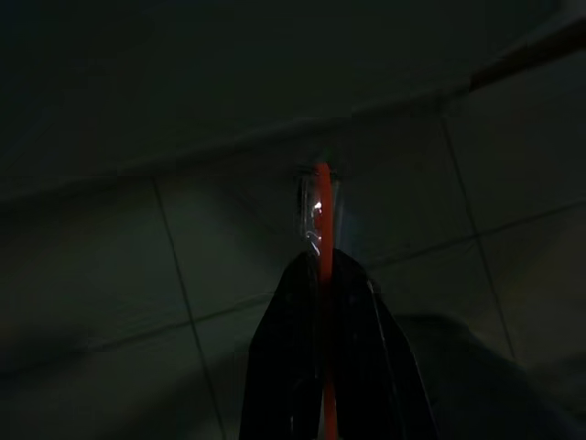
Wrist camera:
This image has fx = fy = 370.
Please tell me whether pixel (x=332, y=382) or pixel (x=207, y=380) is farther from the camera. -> pixel (x=207, y=380)
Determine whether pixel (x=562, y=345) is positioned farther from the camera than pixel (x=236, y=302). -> yep
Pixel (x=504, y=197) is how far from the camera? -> 743 mm
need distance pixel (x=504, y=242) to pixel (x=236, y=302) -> 543 mm
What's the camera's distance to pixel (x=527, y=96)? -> 749 mm
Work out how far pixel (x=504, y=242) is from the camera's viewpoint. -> 737 mm
